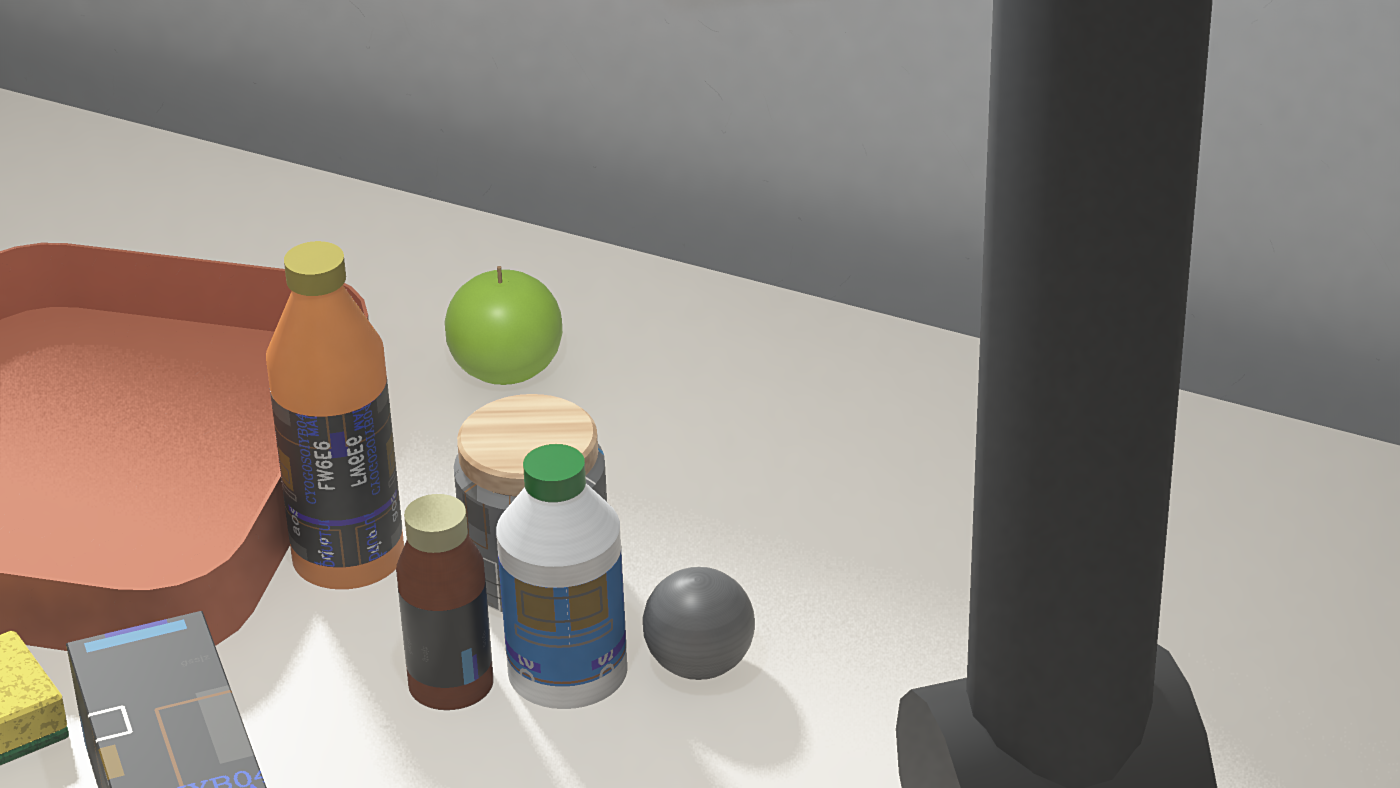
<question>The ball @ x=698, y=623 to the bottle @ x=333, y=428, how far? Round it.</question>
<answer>roughly 21 centimeters</answer>
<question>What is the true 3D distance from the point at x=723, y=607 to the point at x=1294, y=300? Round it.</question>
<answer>approx 43 centimeters</answer>
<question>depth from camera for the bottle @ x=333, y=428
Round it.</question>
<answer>That's 166 centimeters.</answer>
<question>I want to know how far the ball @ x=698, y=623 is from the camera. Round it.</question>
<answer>It's about 162 centimeters away.</answer>
